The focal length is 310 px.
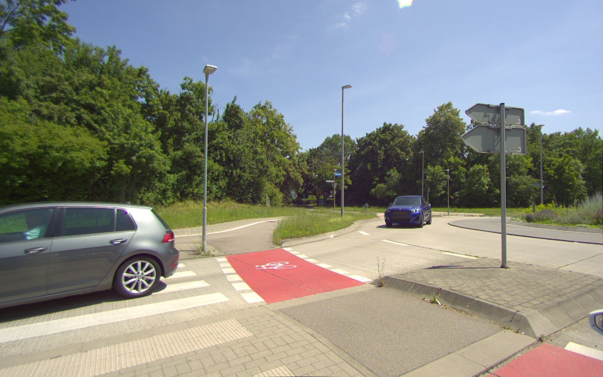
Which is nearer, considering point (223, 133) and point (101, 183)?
point (101, 183)

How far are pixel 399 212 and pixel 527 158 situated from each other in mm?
51546

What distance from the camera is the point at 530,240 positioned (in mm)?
9956

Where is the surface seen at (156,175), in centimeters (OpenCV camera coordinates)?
(-957, -97, 2015)

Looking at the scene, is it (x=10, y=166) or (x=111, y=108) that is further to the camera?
(x=111, y=108)

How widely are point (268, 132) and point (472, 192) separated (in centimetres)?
3424

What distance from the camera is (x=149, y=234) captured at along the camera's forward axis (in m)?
4.91

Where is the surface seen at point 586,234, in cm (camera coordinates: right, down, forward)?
(986, 146, 1077)

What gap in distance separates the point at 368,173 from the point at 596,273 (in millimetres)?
57443

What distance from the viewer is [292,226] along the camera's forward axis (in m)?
12.1

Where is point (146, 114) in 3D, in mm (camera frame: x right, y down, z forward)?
(-12119, -5652, 23818)

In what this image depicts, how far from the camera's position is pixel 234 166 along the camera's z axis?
25846 mm

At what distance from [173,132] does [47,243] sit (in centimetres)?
1974

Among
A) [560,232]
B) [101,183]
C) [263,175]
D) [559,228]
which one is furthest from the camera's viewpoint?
[263,175]

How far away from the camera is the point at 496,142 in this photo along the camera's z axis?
589 centimetres

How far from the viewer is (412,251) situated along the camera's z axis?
8349mm

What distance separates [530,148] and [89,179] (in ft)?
214

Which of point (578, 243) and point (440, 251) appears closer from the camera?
point (440, 251)

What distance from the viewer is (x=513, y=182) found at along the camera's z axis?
1911 inches

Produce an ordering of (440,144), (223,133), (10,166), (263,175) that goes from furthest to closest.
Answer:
(440,144)
(263,175)
(223,133)
(10,166)

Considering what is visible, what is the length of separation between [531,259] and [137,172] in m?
18.9

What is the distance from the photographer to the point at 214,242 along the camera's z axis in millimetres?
10299

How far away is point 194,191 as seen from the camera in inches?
886
